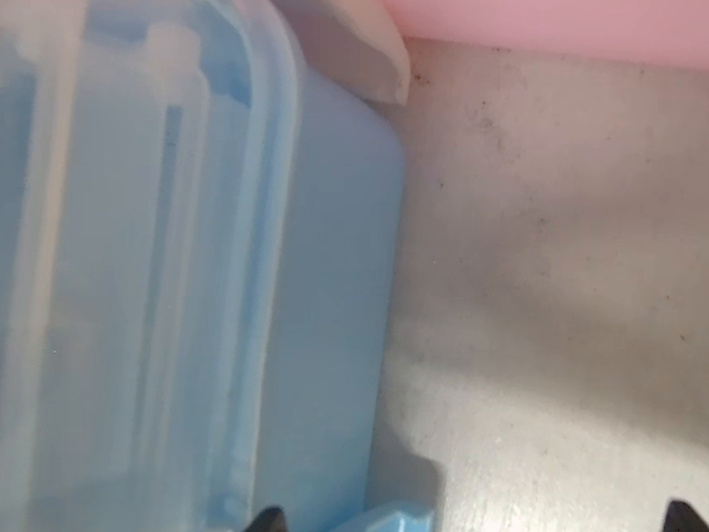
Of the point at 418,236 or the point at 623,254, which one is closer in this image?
the point at 623,254

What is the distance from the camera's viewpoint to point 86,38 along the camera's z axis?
0.304 ft

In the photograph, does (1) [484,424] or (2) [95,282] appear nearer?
(2) [95,282]

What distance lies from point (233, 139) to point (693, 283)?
0.373 feet

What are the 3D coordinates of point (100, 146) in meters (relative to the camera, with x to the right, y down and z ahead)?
(-0.039, -0.018, 0.095)

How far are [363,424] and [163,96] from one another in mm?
95

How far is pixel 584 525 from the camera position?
0.142m

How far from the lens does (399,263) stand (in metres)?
0.164

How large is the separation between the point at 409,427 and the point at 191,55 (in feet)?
0.361

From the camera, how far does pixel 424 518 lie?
0.504 ft

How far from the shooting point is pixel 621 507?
0.450 feet

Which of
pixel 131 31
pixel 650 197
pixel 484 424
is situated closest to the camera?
pixel 131 31

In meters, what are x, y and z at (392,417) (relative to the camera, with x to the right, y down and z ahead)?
(0.013, 0.041, 0.166)

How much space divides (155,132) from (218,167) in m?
0.011

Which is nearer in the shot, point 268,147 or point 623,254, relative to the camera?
point 268,147

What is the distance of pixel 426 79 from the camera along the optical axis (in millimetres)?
160

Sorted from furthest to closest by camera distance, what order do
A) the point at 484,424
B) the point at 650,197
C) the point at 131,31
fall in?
the point at 484,424, the point at 650,197, the point at 131,31

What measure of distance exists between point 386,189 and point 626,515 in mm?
102

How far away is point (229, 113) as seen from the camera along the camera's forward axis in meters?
0.104

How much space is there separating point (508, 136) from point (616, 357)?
64 millimetres

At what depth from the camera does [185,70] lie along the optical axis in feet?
0.329

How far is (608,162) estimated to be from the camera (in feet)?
0.450

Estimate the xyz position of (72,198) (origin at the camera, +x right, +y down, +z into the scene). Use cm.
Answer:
(-4.2, -1.0, 9.3)
